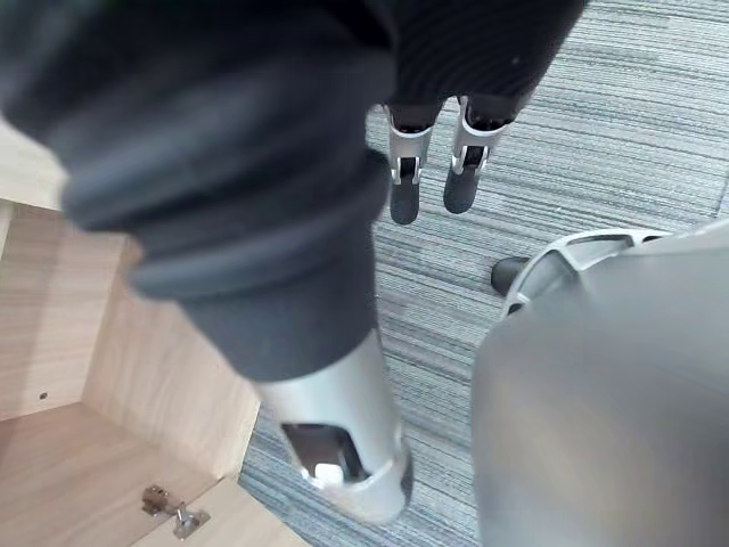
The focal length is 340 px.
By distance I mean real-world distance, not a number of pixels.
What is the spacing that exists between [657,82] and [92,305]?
1016 millimetres

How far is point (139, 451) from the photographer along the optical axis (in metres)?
0.599

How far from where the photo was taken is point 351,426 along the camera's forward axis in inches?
2.67

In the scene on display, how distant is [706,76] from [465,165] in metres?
0.601

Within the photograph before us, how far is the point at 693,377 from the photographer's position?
0.102m

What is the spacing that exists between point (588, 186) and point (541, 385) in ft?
1.651

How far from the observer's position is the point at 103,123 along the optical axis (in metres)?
0.040

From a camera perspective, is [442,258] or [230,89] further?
[442,258]

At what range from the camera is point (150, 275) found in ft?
0.157

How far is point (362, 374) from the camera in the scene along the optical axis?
67mm

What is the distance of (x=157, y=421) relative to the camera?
25.21 inches

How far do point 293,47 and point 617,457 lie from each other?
0.136 m

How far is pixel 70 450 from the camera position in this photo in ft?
1.804

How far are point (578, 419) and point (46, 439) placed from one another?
757 millimetres

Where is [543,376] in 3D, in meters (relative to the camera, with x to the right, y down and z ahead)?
(0.080, 0.037, 0.145)

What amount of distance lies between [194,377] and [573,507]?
636mm

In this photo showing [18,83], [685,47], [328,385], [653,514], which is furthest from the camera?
[685,47]

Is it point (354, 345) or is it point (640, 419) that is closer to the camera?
point (354, 345)

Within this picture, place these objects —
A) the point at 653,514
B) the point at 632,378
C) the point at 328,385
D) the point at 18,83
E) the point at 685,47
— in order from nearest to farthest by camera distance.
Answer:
the point at 18,83, the point at 328,385, the point at 653,514, the point at 632,378, the point at 685,47

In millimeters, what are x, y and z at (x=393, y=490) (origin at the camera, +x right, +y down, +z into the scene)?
(9, 47, 79)

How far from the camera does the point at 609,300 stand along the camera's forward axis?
154 millimetres

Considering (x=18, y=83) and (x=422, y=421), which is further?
(x=422, y=421)

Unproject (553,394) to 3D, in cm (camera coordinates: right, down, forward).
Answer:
(7.9, 4.2, 13.6)
